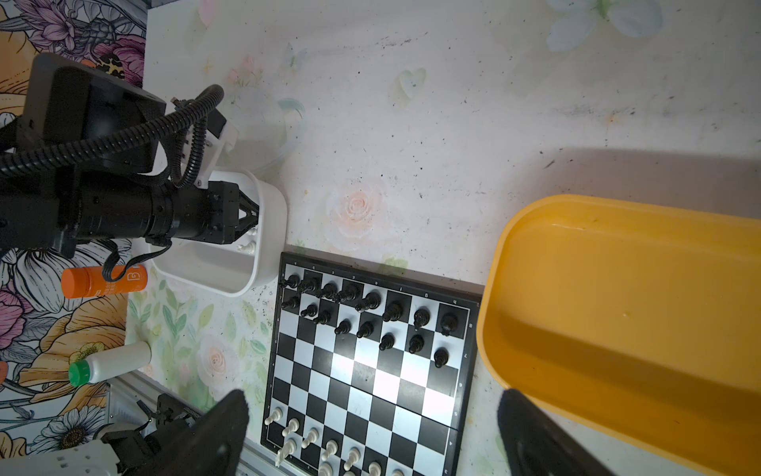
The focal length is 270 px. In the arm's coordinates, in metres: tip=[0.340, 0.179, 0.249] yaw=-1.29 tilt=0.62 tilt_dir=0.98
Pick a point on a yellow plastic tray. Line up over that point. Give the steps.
Yellow plastic tray: pixel (619, 319)
Spot straight below the gripper: (453, 298)
Offset right in the image ≈ 0.148 m
Offset up in the image ≈ -0.009 m
Image right, in the arm's axes = (cos(yaw), sin(yaw)) = (cos(-1.29), sin(-1.29)) = (0.277, -0.961)
Image up, in the arm's axes = (-sin(yaw), cos(yaw)) = (0.961, 0.277)
Move = offset right × image right + offset up × image up = 0.148 × (0.277, -0.961) + (-0.009) × (0.961, 0.277) = (0.032, -0.145) m
Goal = tip + move = (0.340, 0.179) + (0.032, -0.145) = (0.372, 0.034) m
Length of the move = √(0.032² + (-0.145)²) = 0.148 m
Lined up already (within 0.02 m)? 0.148 ≥ 0.02, so no
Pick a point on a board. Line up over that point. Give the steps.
Board: pixel (379, 400)
Spot straight below the gripper: (453, 298)
Offset right in the image ≈ -0.090 m
Offset up in the image ≈ -0.125 m
Image right, in the arm's axes = (cos(yaw), sin(yaw)) = (cos(-1.29), sin(-1.29)) = (0.277, -0.961)
Image up, in the arm's axes = (-sin(yaw), cos(yaw)) = (0.961, 0.277)
Move = offset right × image right + offset up × image up = -0.090 × (0.277, -0.961) + (-0.125) × (0.961, 0.277) = (-0.145, 0.052) m
Goal = tip + move = (0.340, 0.179) + (-0.145, 0.052) = (0.195, 0.231) m
Length of the move = √((-0.145)² + 0.052²) = 0.154 m
Lined up already (within 0.02 m)? 0.154 ≥ 0.02, so no
